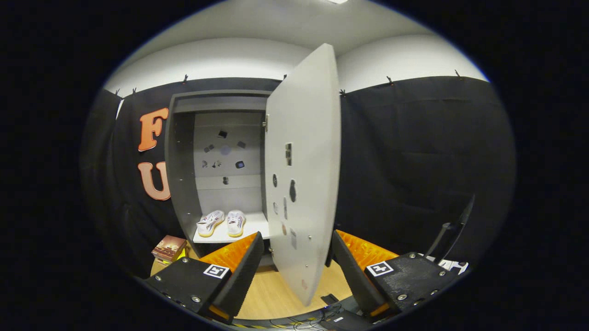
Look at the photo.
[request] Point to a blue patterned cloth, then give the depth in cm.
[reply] Blue patterned cloth not visible
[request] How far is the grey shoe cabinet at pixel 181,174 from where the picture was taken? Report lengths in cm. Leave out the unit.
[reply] 47.2
